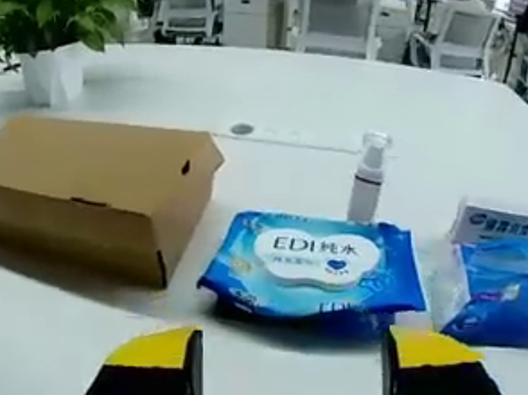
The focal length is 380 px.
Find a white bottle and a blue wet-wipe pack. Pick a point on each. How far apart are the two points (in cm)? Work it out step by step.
White bottle: at (370, 171), depth ~ 35.8 cm
Blue wet-wipe pack: at (338, 275), depth ~ 29.7 cm
Gap in the image plane ~ 9.2 cm
Depth gap = 35.8 - 29.7 = 6.1 cm
Distance = sqrt(gap in the image plane**2 + depth gap**2) = sqrt(9.2**2 + 6.1**2) = 11.0 cm
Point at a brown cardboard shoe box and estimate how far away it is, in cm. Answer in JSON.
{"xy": [112, 198], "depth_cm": 29.4}
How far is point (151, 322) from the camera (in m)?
0.294
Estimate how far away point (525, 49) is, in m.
2.678
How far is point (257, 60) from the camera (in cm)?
103.7
